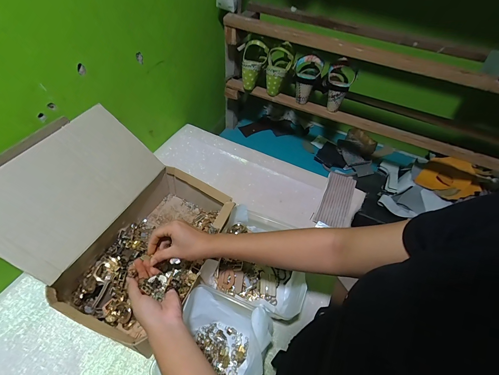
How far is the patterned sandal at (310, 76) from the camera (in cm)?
77.4
